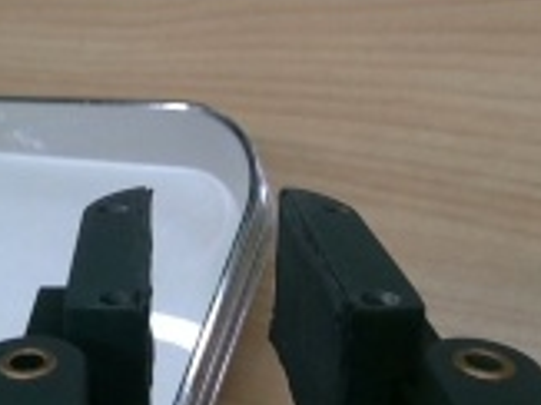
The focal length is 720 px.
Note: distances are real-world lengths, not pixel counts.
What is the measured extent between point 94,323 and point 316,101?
5.97 inches

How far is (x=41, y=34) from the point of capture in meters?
0.272

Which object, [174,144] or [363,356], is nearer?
[363,356]

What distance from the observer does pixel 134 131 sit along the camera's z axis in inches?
7.71

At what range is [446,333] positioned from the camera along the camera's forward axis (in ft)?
0.538

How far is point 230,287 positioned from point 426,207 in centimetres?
6.1

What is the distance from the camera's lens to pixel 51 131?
8.15 inches

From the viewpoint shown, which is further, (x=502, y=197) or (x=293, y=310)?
(x=502, y=197)

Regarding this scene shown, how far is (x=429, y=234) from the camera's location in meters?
0.180

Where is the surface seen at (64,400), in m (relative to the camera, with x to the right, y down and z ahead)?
(-0.018, 0.017, 0.061)

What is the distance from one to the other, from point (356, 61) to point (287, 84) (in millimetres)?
21

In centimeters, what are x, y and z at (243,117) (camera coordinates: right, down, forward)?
(-0.9, -2.5, 21.8)

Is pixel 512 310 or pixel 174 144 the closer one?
pixel 512 310

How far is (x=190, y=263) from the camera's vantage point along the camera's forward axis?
18.6cm

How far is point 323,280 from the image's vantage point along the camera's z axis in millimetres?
79

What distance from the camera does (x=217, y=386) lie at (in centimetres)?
15.4

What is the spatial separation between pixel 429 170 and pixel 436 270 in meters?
0.029

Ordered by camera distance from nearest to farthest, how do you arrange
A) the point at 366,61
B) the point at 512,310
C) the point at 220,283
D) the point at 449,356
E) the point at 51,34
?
the point at 449,356 < the point at 220,283 < the point at 512,310 < the point at 366,61 < the point at 51,34

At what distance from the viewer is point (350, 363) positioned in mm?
73

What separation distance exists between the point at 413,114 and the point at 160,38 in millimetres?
97

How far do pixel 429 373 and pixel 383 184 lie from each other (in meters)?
0.124

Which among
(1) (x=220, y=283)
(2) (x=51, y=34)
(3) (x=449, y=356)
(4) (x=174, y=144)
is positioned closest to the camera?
(3) (x=449, y=356)

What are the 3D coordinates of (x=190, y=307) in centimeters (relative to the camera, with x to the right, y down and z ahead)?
(-2.0, 2.6, 17.9)
